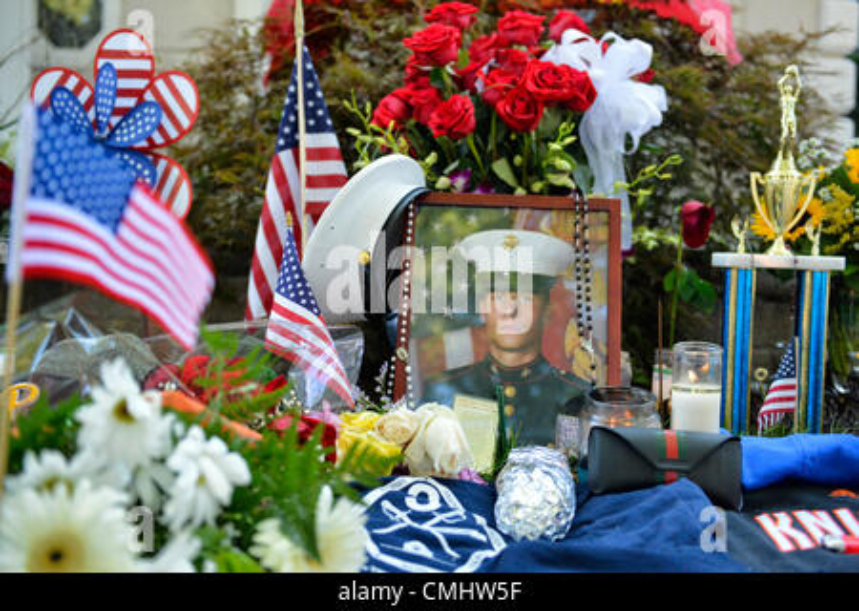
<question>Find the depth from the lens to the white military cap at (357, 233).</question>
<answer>164.7 centimetres.</answer>
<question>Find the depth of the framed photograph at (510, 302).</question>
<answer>166.0 centimetres.</answer>
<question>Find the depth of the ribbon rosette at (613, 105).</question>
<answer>173.4 centimetres.</answer>
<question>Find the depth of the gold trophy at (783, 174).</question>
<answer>170.4 centimetres.</answer>
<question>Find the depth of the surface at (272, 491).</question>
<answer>112.3 centimetres.</answer>
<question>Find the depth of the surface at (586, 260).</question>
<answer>166.2 centimetres.</answer>
